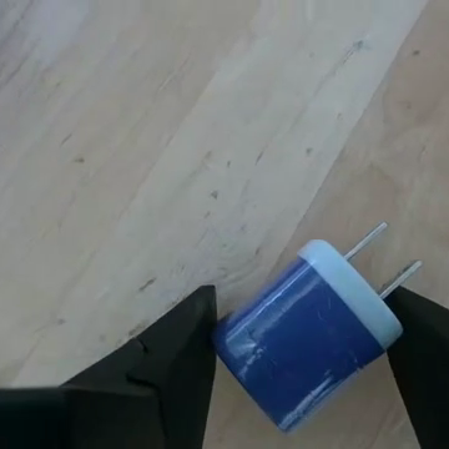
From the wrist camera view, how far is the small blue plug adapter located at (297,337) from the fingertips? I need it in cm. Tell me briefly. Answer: Estimated at 2.9 cm.
